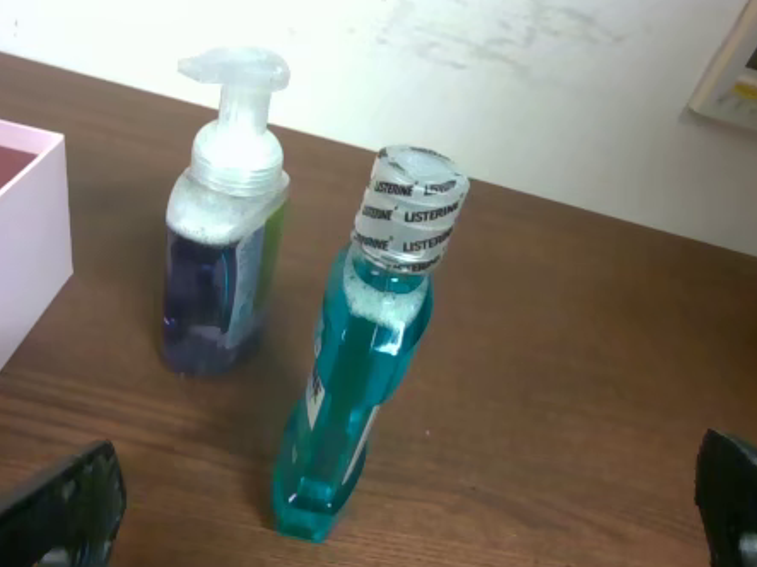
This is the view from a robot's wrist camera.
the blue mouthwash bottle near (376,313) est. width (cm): 3.6
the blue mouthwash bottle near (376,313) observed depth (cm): 18.4
